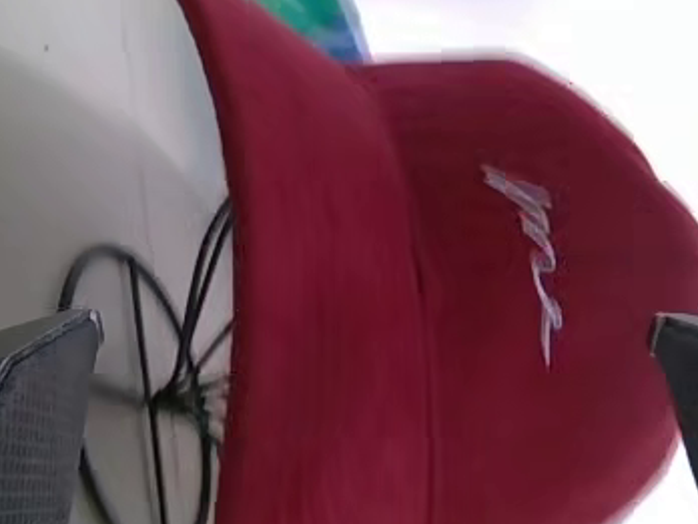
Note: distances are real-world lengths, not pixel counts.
- the point at (259, 318) distance from the point at (131, 294): 15cm
- closer: the point at (267, 306) or the point at (61, 270): The point at (267, 306)
- the point at (19, 422) depth (from camera): 7cm
- Euclidean the point at (267, 306)–the point at (19, 422): 6cm
